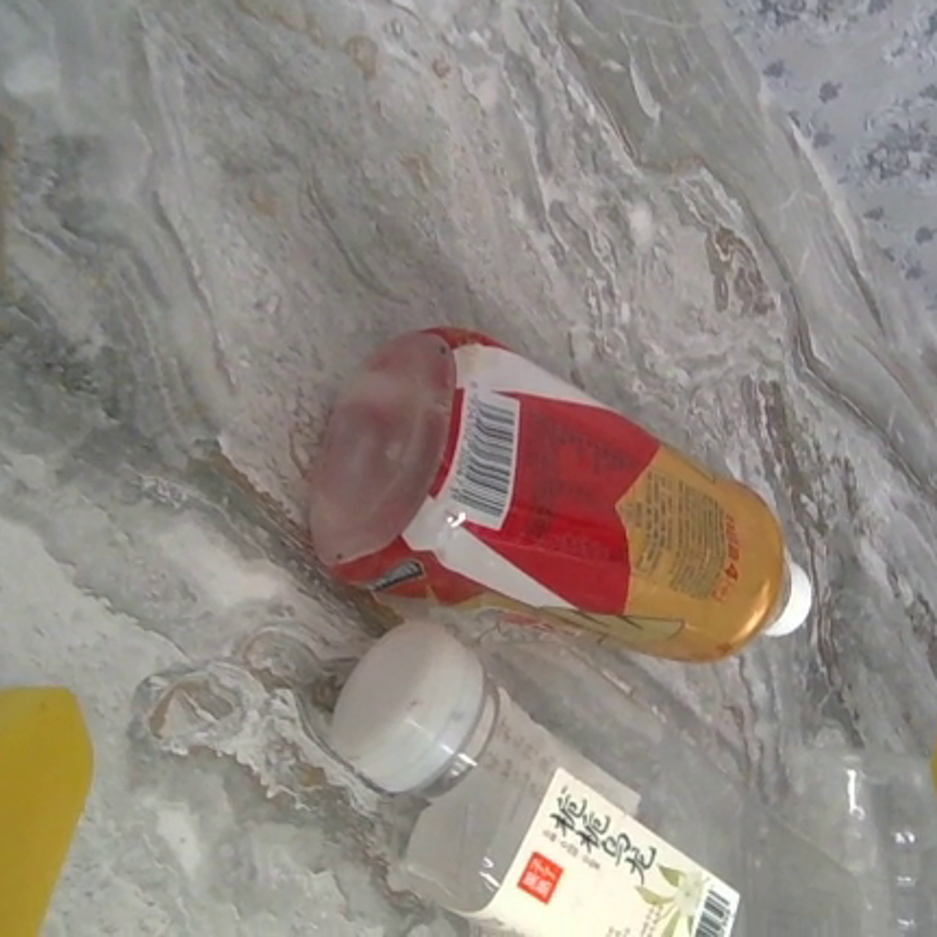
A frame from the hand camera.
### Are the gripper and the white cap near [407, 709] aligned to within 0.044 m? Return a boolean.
false

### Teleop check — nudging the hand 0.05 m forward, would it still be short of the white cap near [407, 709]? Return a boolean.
true

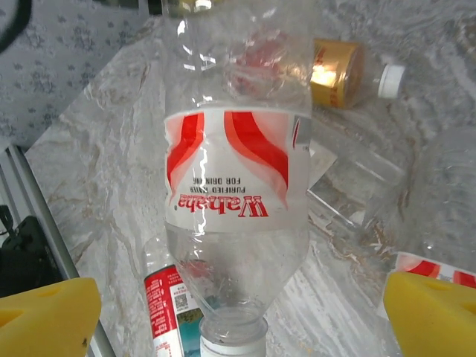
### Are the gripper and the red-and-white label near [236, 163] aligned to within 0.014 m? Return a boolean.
false

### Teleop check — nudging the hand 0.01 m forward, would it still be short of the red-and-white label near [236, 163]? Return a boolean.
true

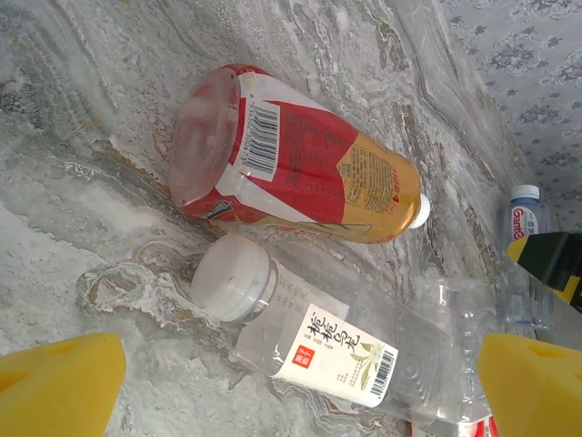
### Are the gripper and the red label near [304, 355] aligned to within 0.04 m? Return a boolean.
false

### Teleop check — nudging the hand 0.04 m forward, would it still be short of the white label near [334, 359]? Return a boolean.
true

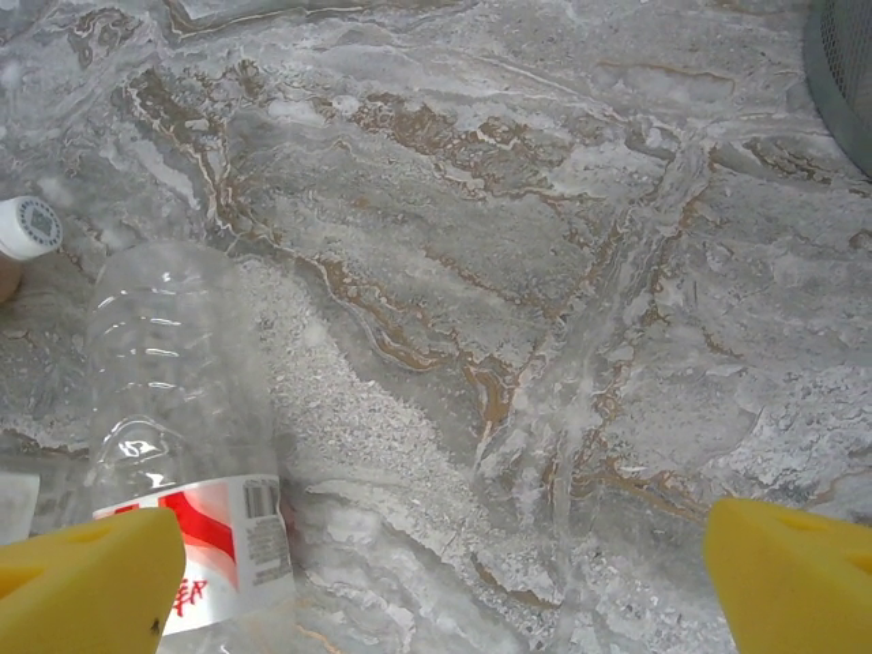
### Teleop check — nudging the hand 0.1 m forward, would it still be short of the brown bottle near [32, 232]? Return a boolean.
true

